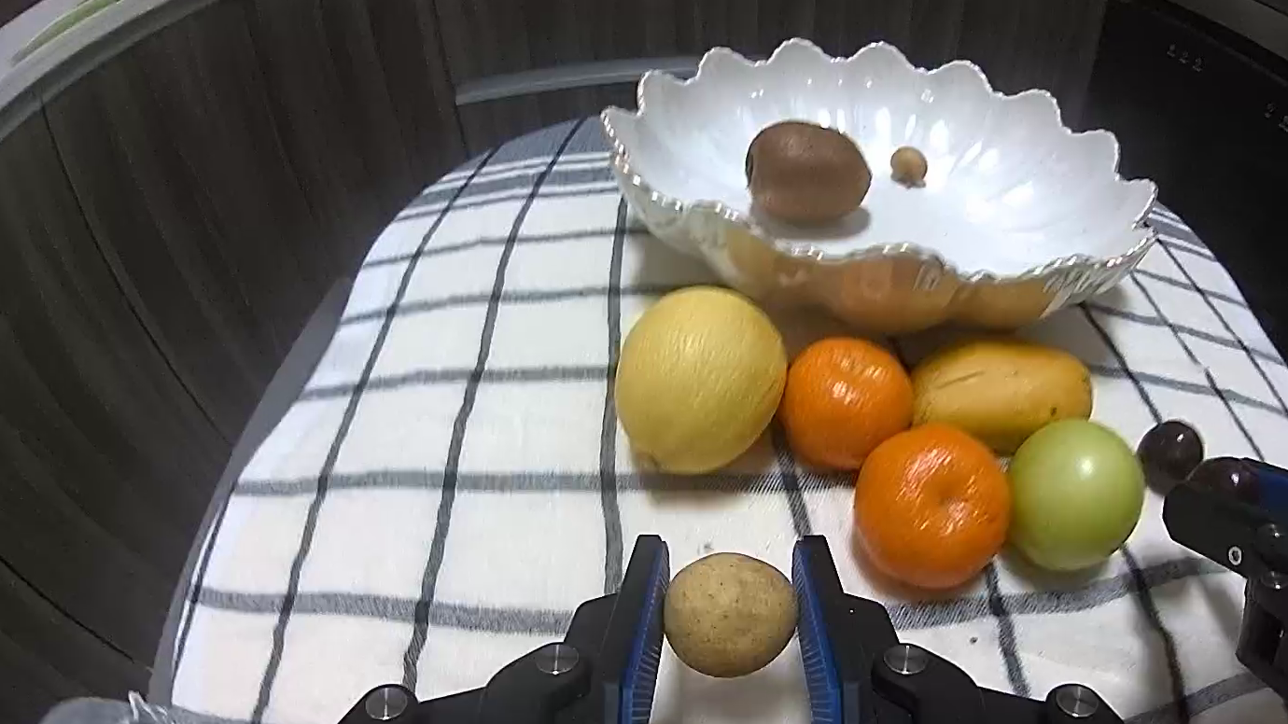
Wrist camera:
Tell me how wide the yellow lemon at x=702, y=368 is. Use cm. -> Looks like 5.2 centimeters.
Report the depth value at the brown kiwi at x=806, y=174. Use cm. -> Somewhere near 25.8 centimeters.
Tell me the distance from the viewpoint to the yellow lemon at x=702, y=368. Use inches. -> Roughly 6.7 inches from the viewpoint.
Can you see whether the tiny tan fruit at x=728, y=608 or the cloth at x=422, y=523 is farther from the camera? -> I think the cloth.
